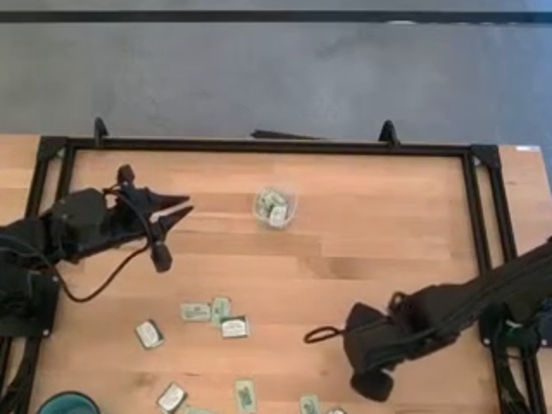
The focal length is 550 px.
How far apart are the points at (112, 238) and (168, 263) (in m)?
0.09
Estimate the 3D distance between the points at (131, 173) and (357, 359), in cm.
45.7
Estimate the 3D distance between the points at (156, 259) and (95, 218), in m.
0.13
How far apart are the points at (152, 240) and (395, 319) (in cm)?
39.7
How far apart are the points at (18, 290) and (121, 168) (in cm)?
26.7
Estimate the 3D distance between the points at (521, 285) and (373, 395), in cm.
29.4
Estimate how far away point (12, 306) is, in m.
0.93
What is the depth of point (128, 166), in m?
0.89
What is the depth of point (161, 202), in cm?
90.8
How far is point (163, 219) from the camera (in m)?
0.88
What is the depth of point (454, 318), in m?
0.71
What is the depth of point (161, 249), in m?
0.86
